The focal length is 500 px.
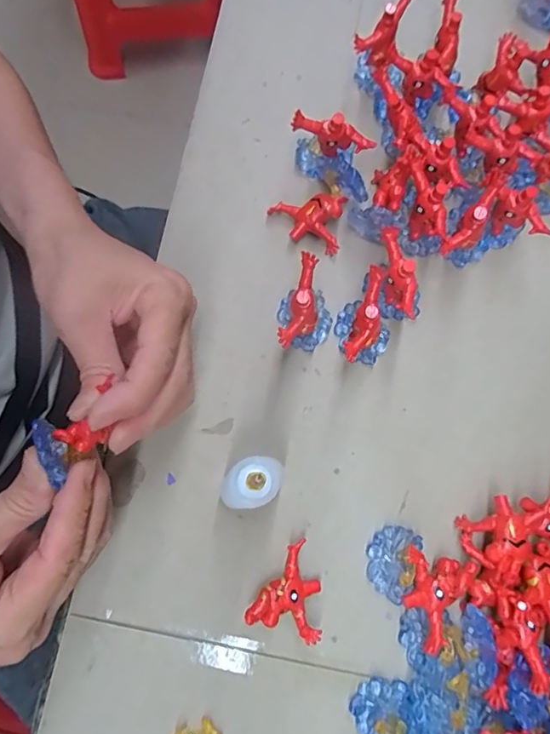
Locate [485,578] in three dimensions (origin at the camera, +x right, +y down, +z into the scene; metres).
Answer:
(0.111, 0.111, 0.266)

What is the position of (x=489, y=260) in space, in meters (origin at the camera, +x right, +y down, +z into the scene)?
(0.137, -0.068, 0.323)

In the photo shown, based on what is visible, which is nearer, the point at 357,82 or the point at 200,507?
the point at 200,507

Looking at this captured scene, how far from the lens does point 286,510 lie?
283 mm

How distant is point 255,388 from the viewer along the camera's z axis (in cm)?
30.0

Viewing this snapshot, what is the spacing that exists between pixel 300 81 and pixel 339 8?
7.0cm

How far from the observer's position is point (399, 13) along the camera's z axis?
315 mm

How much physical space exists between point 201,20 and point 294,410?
1.10 metres

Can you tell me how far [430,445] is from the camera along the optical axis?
0.969 feet

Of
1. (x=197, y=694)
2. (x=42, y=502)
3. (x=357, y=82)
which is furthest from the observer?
(x=357, y=82)

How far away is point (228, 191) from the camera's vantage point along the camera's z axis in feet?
1.07

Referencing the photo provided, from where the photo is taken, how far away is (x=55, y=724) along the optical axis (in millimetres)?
256

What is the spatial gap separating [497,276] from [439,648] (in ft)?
0.71

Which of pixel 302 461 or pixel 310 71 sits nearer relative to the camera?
pixel 302 461

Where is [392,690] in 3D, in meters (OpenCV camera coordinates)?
(0.061, 0.168, 0.263)

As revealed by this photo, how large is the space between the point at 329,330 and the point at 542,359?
0.13 meters

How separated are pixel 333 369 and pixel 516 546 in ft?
0.44

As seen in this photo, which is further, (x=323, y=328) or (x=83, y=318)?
(x=323, y=328)

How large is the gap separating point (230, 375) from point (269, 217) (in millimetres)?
106

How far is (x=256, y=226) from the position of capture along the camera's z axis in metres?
0.32

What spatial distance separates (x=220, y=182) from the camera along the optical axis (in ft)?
1.07

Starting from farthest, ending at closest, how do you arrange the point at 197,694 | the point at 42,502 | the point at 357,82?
the point at 357,82 → the point at 197,694 → the point at 42,502

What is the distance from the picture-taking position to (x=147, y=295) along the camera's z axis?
9.08 inches
